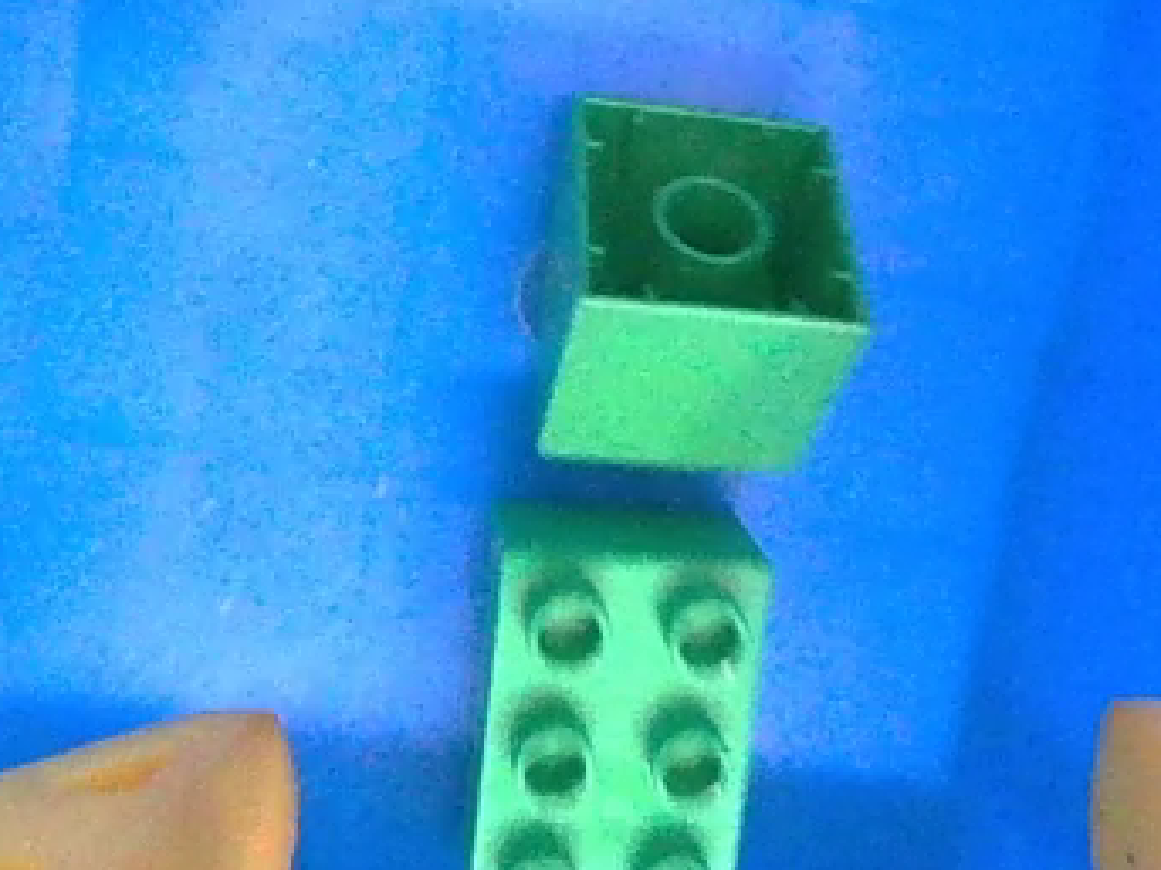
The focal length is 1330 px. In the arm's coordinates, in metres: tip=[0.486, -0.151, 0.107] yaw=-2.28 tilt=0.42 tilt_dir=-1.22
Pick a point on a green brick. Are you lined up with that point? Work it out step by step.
Green brick: at (627, 611)
Going straight down, the gripper lands at: (579, 552)
Error right in the picture ≈ 0.005 m
Error up in the picture ≈ -0.007 m
Picture right, in the arm's axes = (cos(yaw), sin(yaw)) = (cos(-2.28), sin(-2.28)) = (-0.651, -0.759)
Picture up, in the arm's axes = (-sin(yaw), cos(yaw)) = (0.759, -0.651)
Move = error right * picture right + error up * picture up = 0.005 * (-0.651, -0.759) + (-0.007) * (0.759, -0.651) = (-0.009, 0.001) m
New position = tip + move = (0.486, -0.151) + (-0.009, 0.001) = (0.477, -0.150) m
Length of the move = sqrt((-0.009)^2 + 0.001^2) = 0.009 m
Lined up (within 0.02 m)? 0.009 < 0.02, so yes
